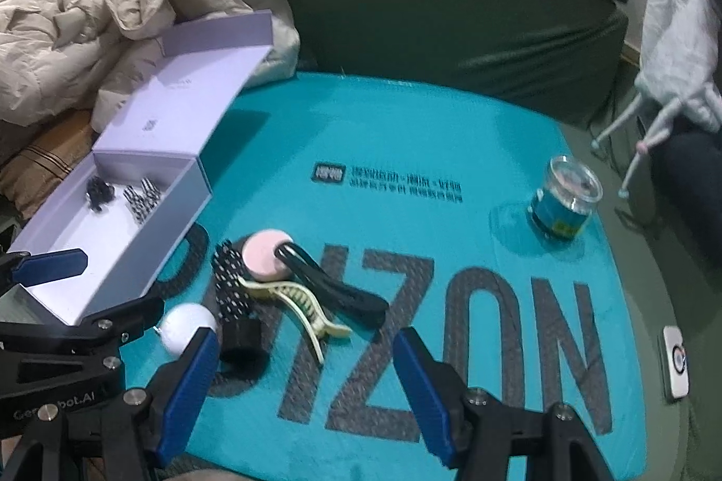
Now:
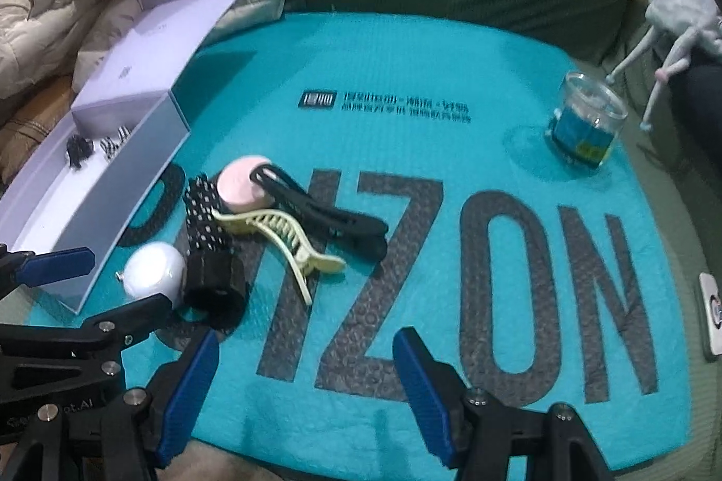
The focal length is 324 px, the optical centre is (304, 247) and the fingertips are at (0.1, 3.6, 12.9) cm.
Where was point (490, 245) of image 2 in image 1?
[470, 316]
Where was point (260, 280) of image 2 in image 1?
[279, 340]
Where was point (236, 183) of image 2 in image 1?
[260, 256]
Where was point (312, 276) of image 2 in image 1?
[323, 339]
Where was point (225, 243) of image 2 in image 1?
[249, 306]
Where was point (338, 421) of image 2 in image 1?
[344, 454]
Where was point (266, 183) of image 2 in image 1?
[287, 259]
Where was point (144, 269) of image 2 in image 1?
[182, 327]
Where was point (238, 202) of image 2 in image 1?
[262, 273]
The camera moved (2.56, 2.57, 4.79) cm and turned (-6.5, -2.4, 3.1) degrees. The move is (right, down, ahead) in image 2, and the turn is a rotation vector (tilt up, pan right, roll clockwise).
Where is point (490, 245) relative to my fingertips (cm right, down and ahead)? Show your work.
Match in image 1: (470, 316)
Lens distortion: too large to triangulate
Estimated depth ≈ 21.4 cm
Right of the camera ≈ 14.0 cm
Down from the camera ≈ -0.1 cm
Offset = (right, down, depth) - fingertips = (14.0, -0.1, 21.4) - (0.1, 3.6, 12.9) = (13.9, -3.7, 8.5) cm
If I closed now, would that point be between the fingertips? no
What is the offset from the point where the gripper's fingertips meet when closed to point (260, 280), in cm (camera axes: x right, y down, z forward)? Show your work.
Match in image 1: (279, 340)
Lens distortion: small
Corrected for the turn = (279, 340) rotated by (6.5, 2.4, -3.1) degrees = (297, 302)
Parallax in x = 297 - 260 = 37 px
Pixels from centre = 297 - 304 = -7 px
Depth = (focal length * move right - pixels from centre * move ahead) / parallax = (324 * 2.56 - (-7) * 4.79) / 37 = (829.44 - (-33.53)) / 37 = 862.97 / 37 = 23.3 cm
Right of the camera = (x - centre x) * depth / focal length = (260 - 304) * 23.3 / 324 = -3.2 cm
Down from the camera = (y - centre y) * depth / focal length = (280 - 247) * 23.3 / 324 = 2.4 cm
Offset = (right, down, depth) - fingertips = (-3.2, 2.4, 23.3) - (0.1, 3.6, 12.9) = (-3.3, -1.2, 10.4) cm
If I closed now, would that point be between the fingertips? no
